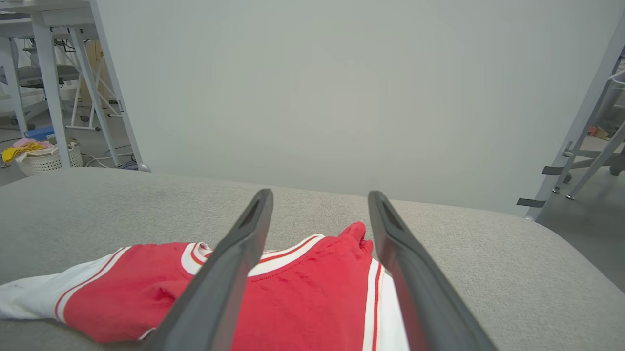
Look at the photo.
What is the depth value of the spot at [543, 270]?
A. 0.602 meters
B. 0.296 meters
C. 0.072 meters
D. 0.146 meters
B
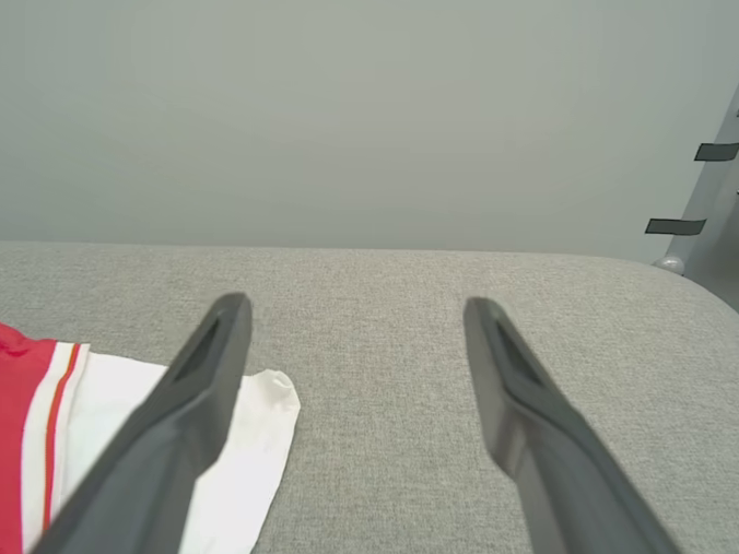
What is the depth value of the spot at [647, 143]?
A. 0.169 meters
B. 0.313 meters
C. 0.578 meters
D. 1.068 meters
C
